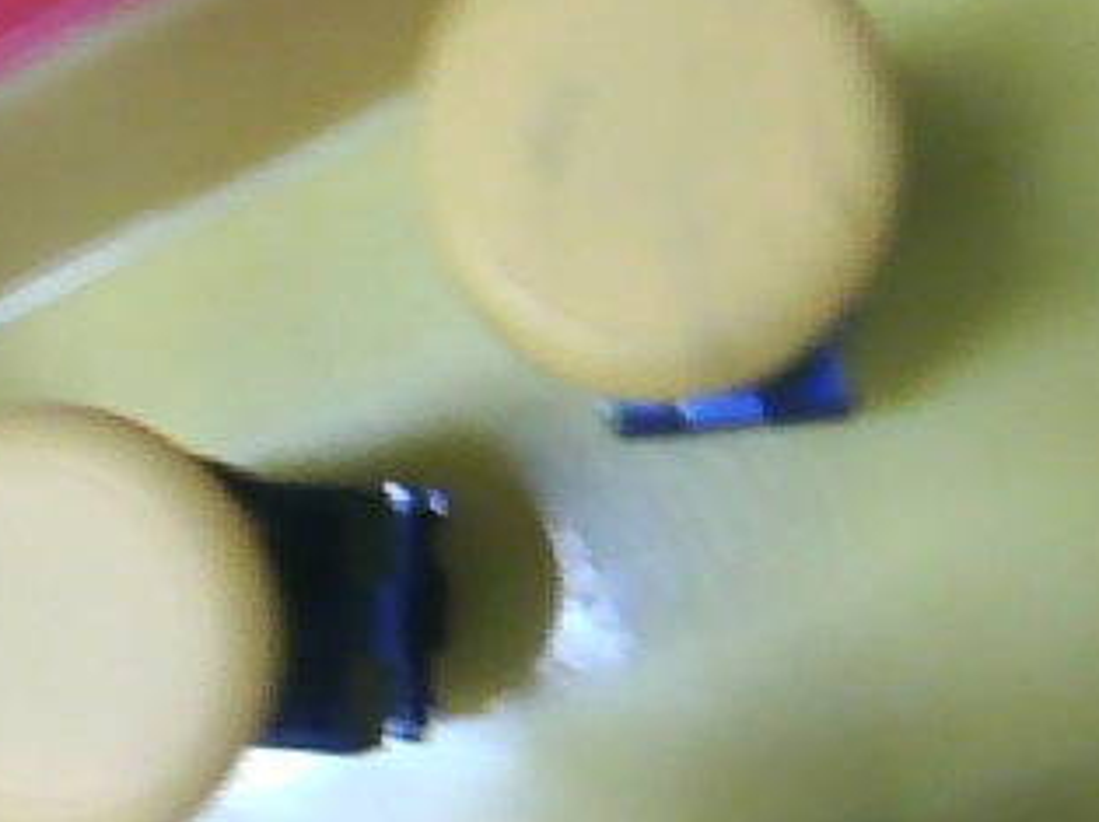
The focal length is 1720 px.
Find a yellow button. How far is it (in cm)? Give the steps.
Location: (659, 99)
Edge pixels: (428, 181), (895, 103)
Size in pixels = sqrt((895 - 428)^2 + (181 - 103)^2) = 473 px
Real size ≈ 3.7 cm
Distance = focal length * real size / size in pixels = 1720 * 3.7 / 473 = 13.5 cm
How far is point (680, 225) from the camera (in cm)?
13.4
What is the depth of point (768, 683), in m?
0.21
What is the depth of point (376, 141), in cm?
21.6
